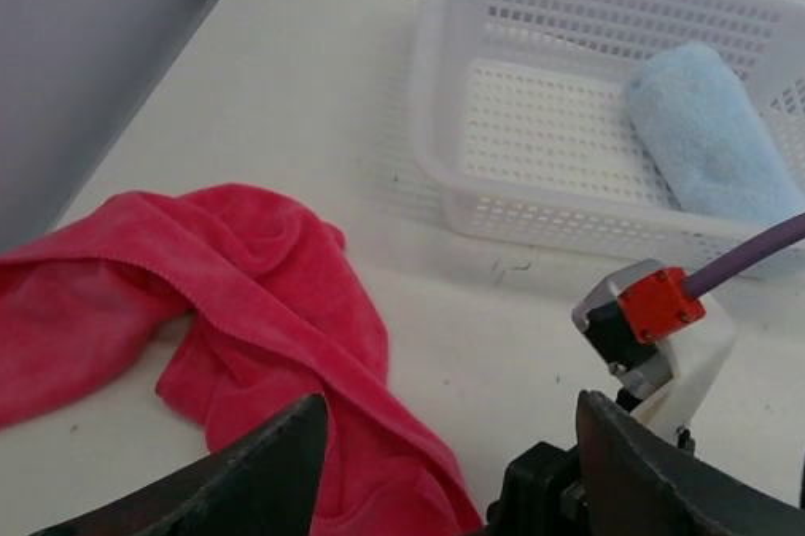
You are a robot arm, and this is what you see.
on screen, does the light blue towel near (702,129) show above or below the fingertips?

Above.

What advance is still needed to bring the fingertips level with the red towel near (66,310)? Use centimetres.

16.4 centimetres.

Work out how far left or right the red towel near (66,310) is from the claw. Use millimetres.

Left by 246 millimetres.

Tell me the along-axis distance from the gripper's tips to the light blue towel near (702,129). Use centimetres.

33.0 centimetres.

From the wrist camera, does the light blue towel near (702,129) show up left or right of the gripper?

Right.

